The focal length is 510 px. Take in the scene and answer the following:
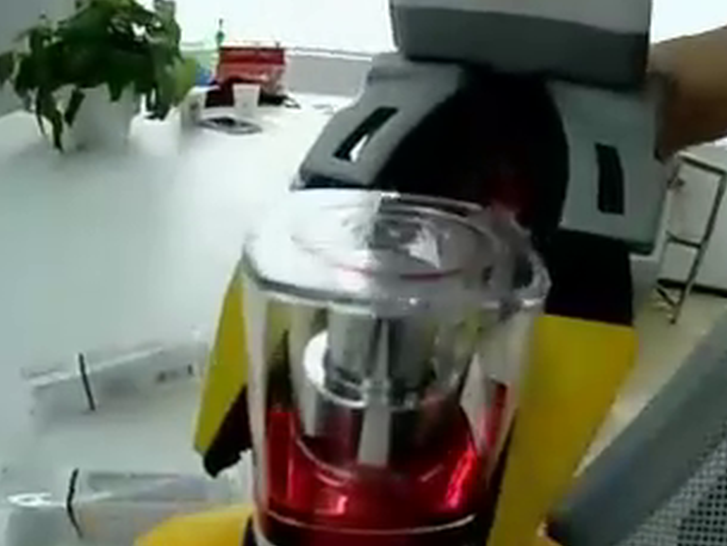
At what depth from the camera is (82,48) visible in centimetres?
67.4

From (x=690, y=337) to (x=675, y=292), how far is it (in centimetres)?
41.4

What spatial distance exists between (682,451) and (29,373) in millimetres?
356

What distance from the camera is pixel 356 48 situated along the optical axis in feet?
7.12

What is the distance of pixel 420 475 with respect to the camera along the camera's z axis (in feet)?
0.22

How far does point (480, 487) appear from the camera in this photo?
0.07 metres

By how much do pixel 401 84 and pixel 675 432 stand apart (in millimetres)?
205

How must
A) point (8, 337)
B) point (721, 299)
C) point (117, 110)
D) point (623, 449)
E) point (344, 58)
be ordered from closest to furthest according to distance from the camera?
point (623, 449) → point (8, 337) → point (117, 110) → point (344, 58) → point (721, 299)

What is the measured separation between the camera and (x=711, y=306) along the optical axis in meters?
2.39

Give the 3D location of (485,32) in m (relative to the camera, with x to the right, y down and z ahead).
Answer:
(0.034, -0.066, 0.125)

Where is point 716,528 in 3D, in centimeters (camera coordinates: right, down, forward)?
(16.9, 11.7, 17.1)

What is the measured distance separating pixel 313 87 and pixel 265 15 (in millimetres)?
422

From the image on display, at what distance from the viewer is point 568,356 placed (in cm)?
8.2

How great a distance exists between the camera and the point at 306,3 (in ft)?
6.77

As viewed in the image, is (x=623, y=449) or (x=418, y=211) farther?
(x=623, y=449)

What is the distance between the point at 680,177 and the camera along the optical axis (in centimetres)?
209.5

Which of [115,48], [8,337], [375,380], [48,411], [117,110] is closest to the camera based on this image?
[375,380]

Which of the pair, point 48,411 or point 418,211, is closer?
point 418,211

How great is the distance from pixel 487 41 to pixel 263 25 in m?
2.30

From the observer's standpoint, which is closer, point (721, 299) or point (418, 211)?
point (418, 211)

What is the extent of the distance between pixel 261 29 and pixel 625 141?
7.678 feet

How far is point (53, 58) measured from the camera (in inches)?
26.77

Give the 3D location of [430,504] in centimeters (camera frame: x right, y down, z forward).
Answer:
(1.0, 3.3, 6.7)
